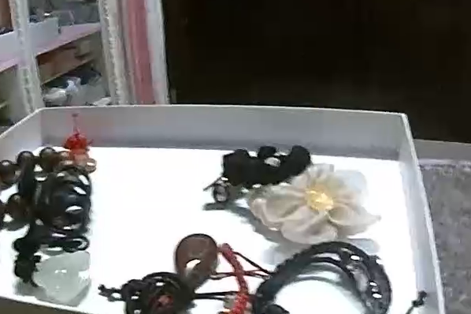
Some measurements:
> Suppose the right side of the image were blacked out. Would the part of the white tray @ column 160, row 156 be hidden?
no
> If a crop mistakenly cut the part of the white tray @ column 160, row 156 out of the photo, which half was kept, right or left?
right
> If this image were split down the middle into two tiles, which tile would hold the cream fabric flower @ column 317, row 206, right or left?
right
